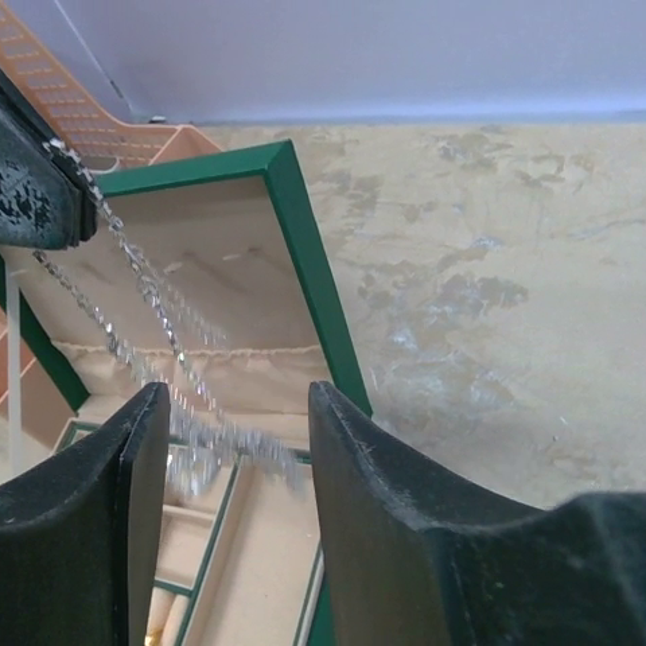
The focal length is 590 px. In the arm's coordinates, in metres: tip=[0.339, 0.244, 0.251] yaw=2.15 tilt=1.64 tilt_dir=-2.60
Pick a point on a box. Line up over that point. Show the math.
Box: pixel (214, 209)
Where the gripper would land: (237, 392)
Offset right in the picture ≈ -0.029 m
Offset up in the picture ≈ 0.143 m
Picture right, in the arm's axes = (cos(yaw), sin(yaw)) = (cos(2.15), sin(2.15)) = (-0.547, 0.837)
Picture up, in the arm's axes = (-sin(yaw), cos(yaw)) = (-0.837, -0.547)
Move = offset right * picture right + offset up * picture up = -0.029 * (-0.547, 0.837) + 0.143 * (-0.837, -0.547) = (-0.104, -0.102) m
New position = tip + move = (0.339, 0.244) + (-0.104, -0.102) = (0.235, 0.142) m
Distance to move = sqrt((-0.104)^2 + (-0.102)^2) = 0.146 m
Lined up before moving (within 0.02 m)? 0.146 >= 0.02, so no
